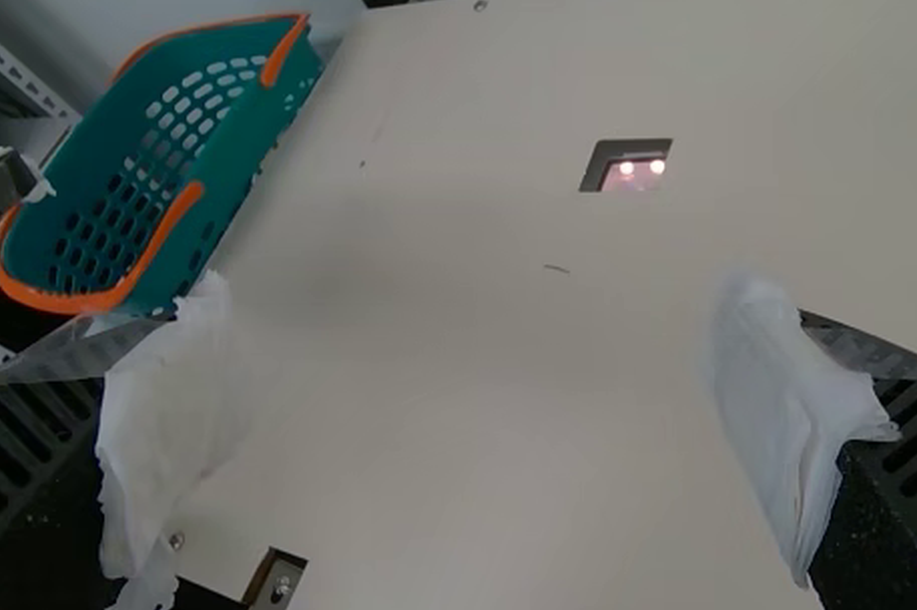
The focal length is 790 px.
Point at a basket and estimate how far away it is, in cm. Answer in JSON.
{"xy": [153, 175], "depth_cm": 93.8}
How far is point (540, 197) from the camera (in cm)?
60.6
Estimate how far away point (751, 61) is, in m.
0.59
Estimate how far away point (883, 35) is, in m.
0.55
